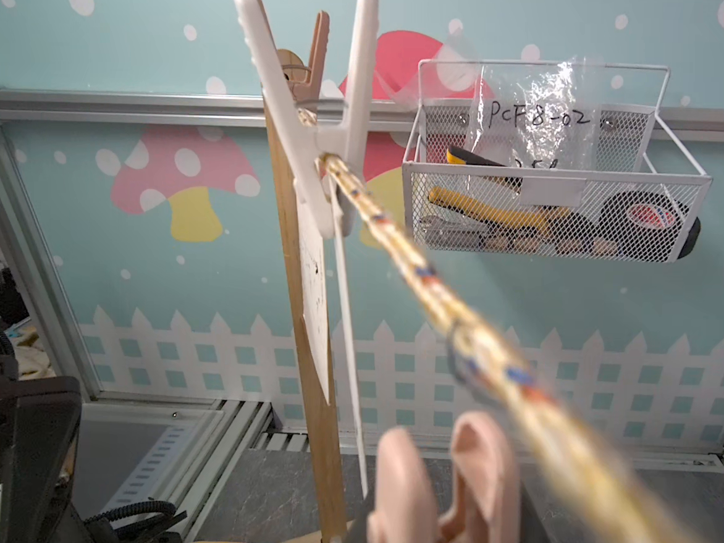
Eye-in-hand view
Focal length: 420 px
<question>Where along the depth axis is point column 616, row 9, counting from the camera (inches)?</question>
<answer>15.5</answer>
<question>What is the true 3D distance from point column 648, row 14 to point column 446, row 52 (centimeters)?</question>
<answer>21.2</answer>
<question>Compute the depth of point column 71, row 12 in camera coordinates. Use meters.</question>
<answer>0.520</answer>
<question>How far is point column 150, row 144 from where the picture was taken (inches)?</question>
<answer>22.0</answer>
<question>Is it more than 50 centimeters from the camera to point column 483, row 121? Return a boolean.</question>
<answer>false</answer>
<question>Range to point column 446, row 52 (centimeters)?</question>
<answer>44.6</answer>
